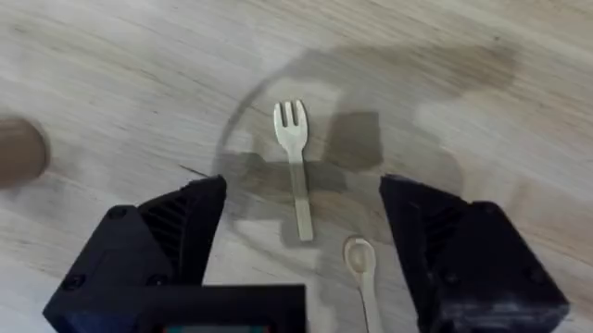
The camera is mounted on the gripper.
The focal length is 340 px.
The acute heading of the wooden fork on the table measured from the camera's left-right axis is 81°.
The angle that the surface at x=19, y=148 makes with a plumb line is 3°.
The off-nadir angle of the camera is 11°.
